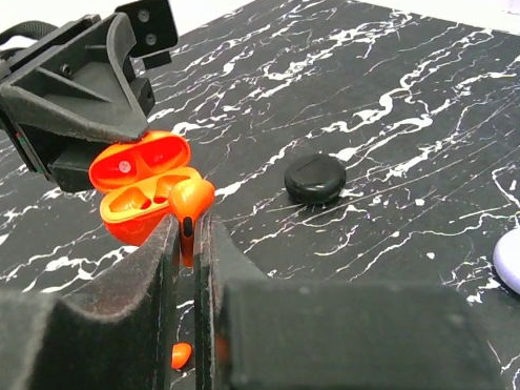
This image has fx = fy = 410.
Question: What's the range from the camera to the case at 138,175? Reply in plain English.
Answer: Its depth is about 19.6 cm.

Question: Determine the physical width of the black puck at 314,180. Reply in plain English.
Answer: The black puck at 314,180: about 4.7 cm.

